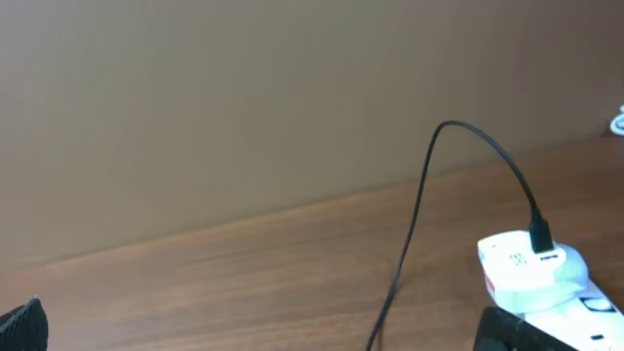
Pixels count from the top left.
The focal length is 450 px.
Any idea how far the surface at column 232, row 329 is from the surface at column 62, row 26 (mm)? 450 mm
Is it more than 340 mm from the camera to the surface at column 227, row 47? yes
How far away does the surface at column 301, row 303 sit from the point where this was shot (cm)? 48 cm
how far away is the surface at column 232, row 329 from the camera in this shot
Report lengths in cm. 48 cm
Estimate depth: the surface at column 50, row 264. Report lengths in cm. 73 cm
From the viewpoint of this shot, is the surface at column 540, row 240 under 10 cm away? no
